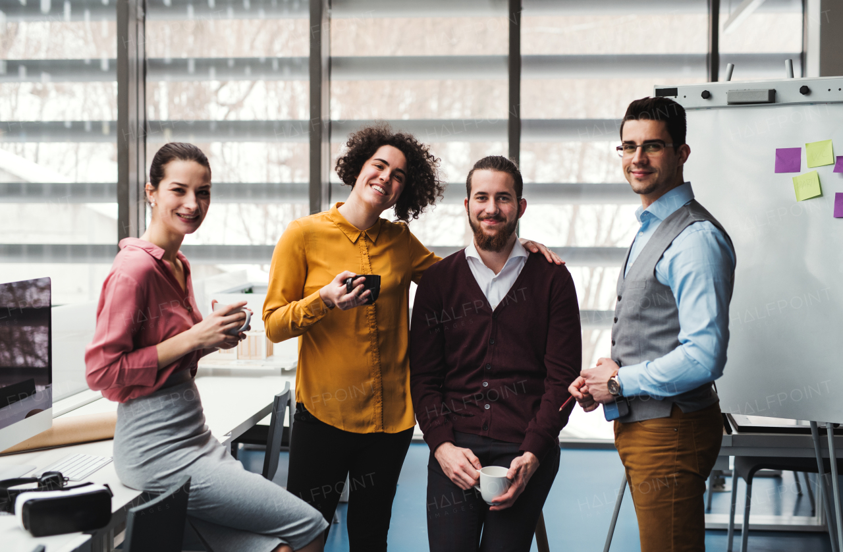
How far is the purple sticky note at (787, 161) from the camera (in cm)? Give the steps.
Edge pixels: (775, 160), (800, 160)
Physical size: about 10.0 cm
Apparent size = 800 - 775 = 25 px
Focal length: about 570 px
Distance = focal length * physical size / apparent size = 570 * 10.0 / 25 = 228.0 cm
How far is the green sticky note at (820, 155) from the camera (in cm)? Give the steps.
Edge pixels: (806, 155), (833, 151)
Physical size: about 10.4 cm
Apparent size = sqrt((833 - 806)^2 + (155 - 151)^2) = 27 px
Distance = focal length * physical size / apparent size = 570 * 10.4 / 27 = 219.6 cm
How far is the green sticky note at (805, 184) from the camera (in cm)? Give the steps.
Edge pixels: (805, 173), (810, 198)
Physical size: about 10.0 cm
Apparent size = sqrt((810 - 805)^2 + (198 - 173)^2) = 25 px
Distance = focal length * physical size / apparent size = 570 * 10.0 / 25 = 228.0 cm
